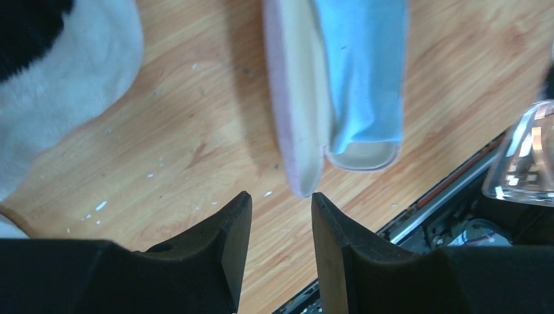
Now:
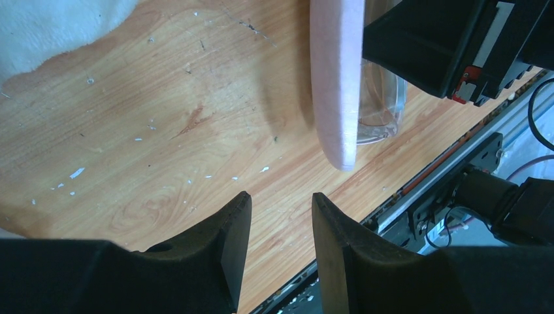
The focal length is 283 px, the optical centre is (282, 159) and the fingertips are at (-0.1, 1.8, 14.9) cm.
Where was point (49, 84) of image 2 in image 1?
[76, 136]
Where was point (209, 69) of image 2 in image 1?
[209, 111]
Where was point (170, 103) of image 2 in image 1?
[176, 143]
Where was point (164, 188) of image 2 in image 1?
[175, 214]
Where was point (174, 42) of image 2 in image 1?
[177, 92]
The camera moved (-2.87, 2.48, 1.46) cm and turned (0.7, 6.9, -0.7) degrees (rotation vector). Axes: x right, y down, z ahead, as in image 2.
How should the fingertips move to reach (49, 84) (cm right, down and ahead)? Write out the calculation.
In image 1: (76, 136)
Lens distortion: small
With the camera's turn undone = (76, 136) rotated by (-0.7, -6.9, 0.7) degrees = (19, 134)
Parallax in y = 134 − 84 = 50 px
Pixels from centre = 134 − 159 = -25 px
Depth = (focal length × move down − pixels from centre × move ahead) ÷ parallax = (283 × 2.48 − (-25) × 1.46) ÷ 50 = (701.84 − (-36.5)) ÷ 50 = 738.34 ÷ 50 = 14.8 cm
Right of the camera = (x − centre x) × depth ÷ focal length = (49 − 282) × 14.8 ÷ 283 = -12.2 cm
Down from the camera = (y − centre y) × depth ÷ focal length = (84 − 159) × 14.8 ÷ 283 = -3.9 cm
From the fingertips = (right, down, depth) − fingertips = (-12.2, -3.9, 14.8) − (-0.1, 1.8, 14.9) = (-12.1, -5.7, -0.1) cm
Between the fingers? no
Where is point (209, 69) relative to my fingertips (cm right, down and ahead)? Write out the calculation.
In image 1: (209, 111)
Lens distortion: small
With the camera's turn undone = (209, 111) rotated by (-0.7, -6.9, 0.7) degrees = (172, 112)
Parallax in y = 112 − 69 = 43 px
Pixels from centre = 112 − 159 = -47 px
Depth = (focal length × move down − pixels from centre × move ahead) ÷ parallax = (283 × 2.48 − (-47) × 1.46) ÷ 43 = (701.84 − (-68.62)) ÷ 43 = 770.46 ÷ 43 = 17.9 cm
Right of the camera = (x − centre x) × depth ÷ focal length = (209 − 282) × 17.9 ÷ 283 = -4.6 cm
Down from the camera = (y − centre y) × depth ÷ focal length = (69 − 159) × 17.9 ÷ 283 = -5.7 cm
From the fingertips = (right, down, depth) − fingertips = (-4.6, -5.7, 17.9) − (-0.1, 1.8, 14.9) = (-4.5, -7.5, 3.0) cm
Between the fingers? no
